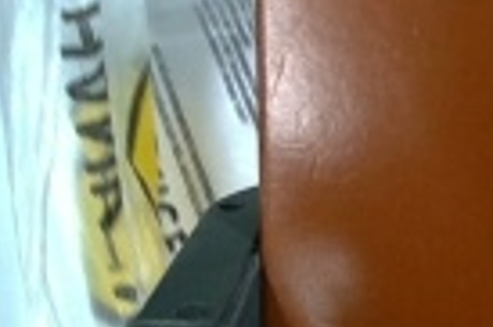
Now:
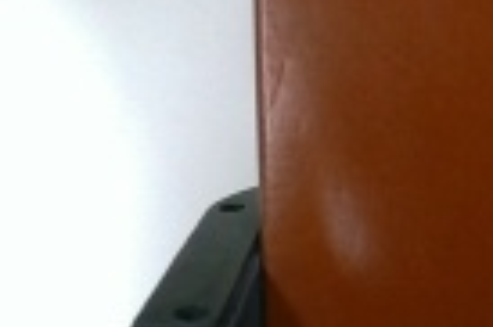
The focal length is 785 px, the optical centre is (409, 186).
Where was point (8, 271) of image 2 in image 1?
out of view
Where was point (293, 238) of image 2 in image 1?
moved
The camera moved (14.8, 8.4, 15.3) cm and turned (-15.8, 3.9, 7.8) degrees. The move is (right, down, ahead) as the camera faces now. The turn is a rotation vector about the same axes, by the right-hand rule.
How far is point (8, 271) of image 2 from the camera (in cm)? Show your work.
Same point in image 1: out of view, so can't triangulate
Depth ~ 15.6 cm
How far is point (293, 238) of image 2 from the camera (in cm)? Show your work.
Same point in image 1: it moved, so can't triangulate
Depth ~ 8.1 cm
